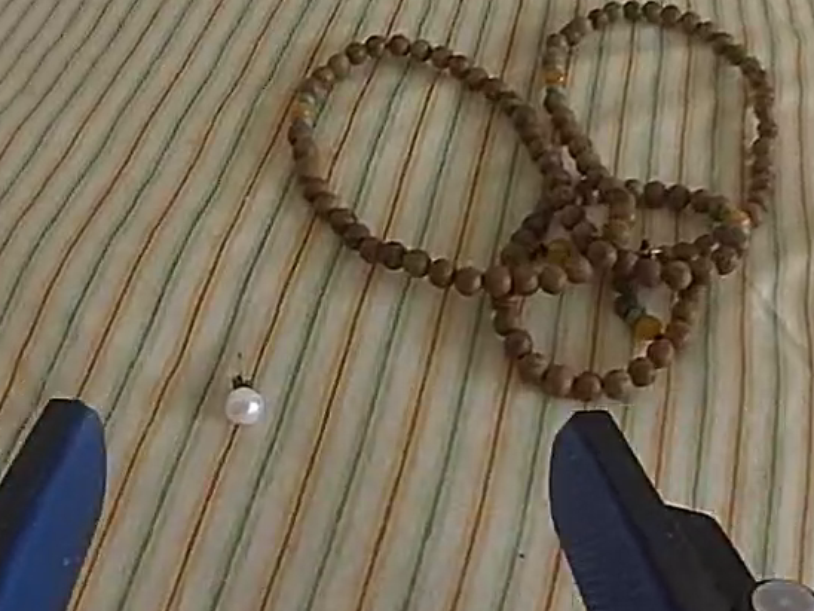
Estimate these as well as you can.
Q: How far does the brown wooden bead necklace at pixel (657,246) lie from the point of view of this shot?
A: 8.3 inches
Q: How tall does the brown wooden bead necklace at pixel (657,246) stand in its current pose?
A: 0.7 inches
